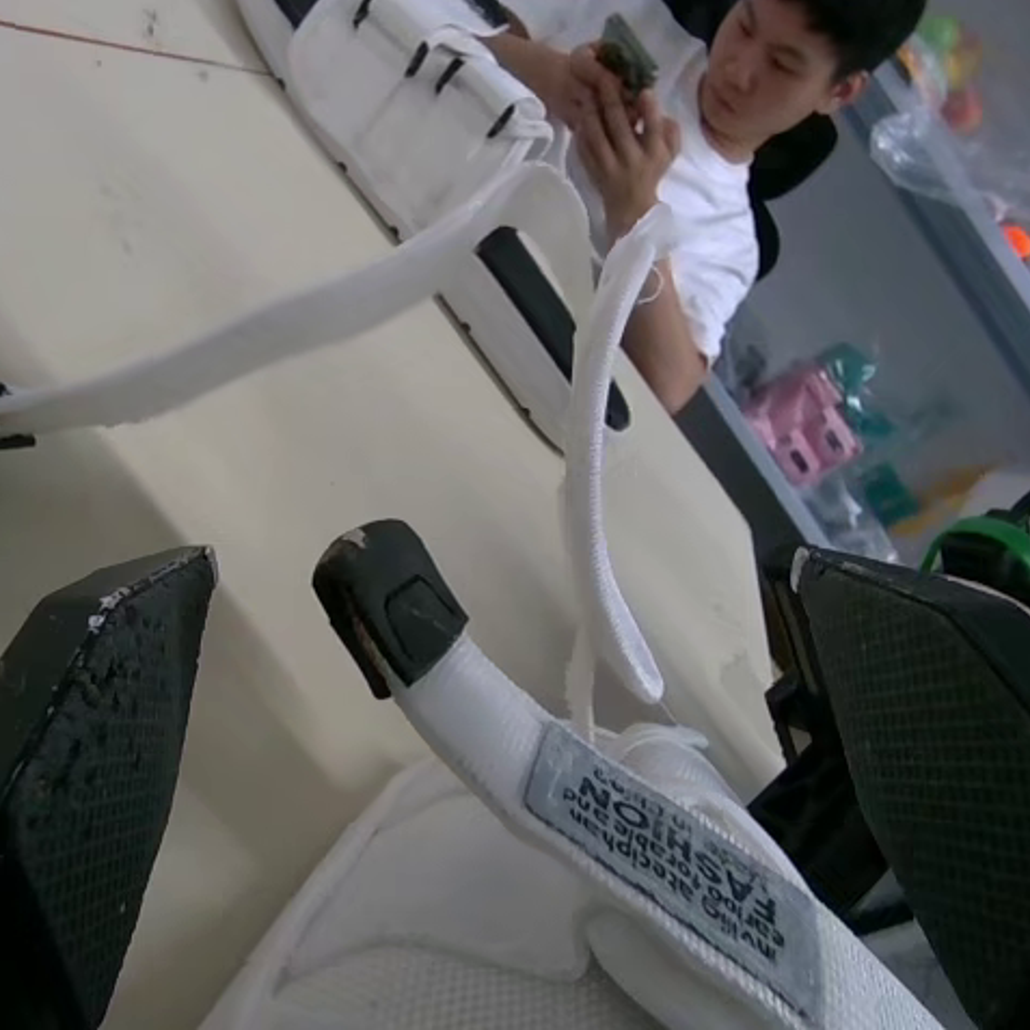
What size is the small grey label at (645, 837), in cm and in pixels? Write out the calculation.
Actual span ~ 3.2 cm
Endpoints: (537, 757), (819, 967)
Span in the image = sqrt((819 - 537)**2 + (967 - 757)**2) = 352 px
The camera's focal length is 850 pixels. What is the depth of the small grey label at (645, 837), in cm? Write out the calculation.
Depth = focal length * actual span / span in the image = 850 * 3.2 / 352 = 7.7 cm
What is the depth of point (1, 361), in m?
0.140
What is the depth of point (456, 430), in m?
0.292
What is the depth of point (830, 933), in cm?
7.9
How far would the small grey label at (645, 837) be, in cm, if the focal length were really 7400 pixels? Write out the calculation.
Depth = focal length * actual span / span in the image = 7400 * 3.2 / 352 = 67.3 cm
